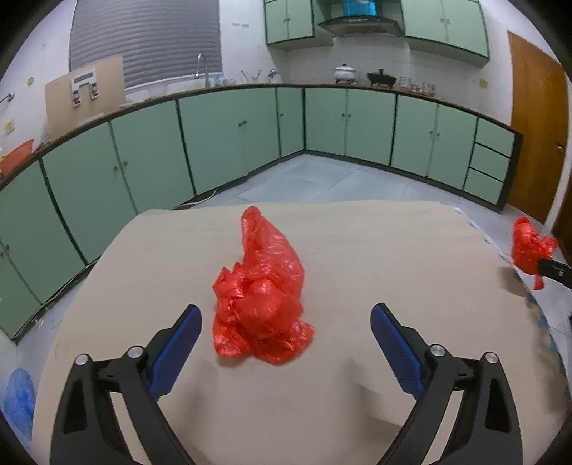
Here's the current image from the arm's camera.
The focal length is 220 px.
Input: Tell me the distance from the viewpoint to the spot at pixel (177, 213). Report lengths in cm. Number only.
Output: 29.8
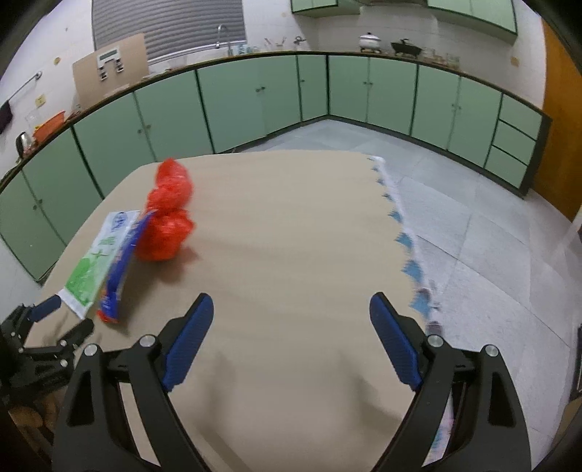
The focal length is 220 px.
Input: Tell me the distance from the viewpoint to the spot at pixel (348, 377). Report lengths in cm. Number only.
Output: 13.1
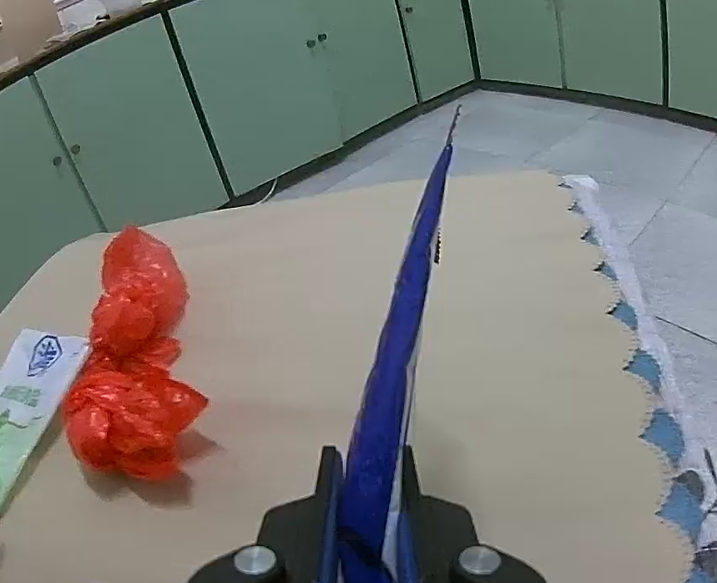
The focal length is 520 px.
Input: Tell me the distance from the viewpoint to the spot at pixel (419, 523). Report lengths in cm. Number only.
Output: 8.7
